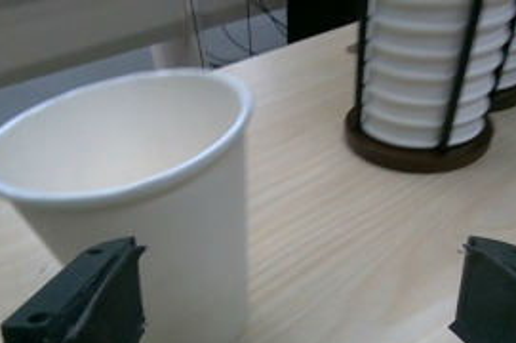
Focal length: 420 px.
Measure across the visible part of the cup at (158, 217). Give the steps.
True size ≈ 7.0 cm
Endpoints: (20, 214), (246, 220)
Size in pixels = √((246 - 20)² + (220 - 214)²) = 226 px
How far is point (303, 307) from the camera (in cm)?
20.4
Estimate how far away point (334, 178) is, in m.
0.28
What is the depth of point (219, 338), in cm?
17.3
